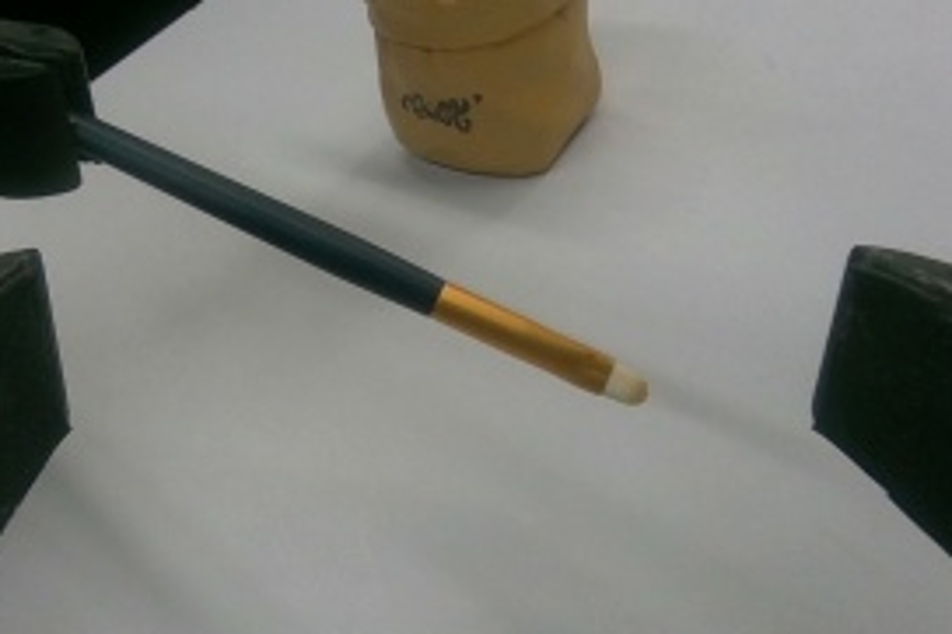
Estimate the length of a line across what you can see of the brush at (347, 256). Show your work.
Real size: about 11.3 cm
Opposite edges: (73, 128), (644, 395)
Size in the image = sqrt((644 - 73)^2 + (395 - 128)^2) = 630 px
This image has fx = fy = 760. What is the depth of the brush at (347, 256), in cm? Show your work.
Depth = focal length * real size / size in the image = 760 * 11.3 / 630 = 13.6 cm
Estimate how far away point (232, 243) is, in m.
0.32
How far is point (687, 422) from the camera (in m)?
0.20
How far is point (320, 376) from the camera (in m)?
0.26
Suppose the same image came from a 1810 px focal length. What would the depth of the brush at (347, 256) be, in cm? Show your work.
Depth = focal length * real size / size in the image = 1810 * 11.3 / 630 = 32.5 cm
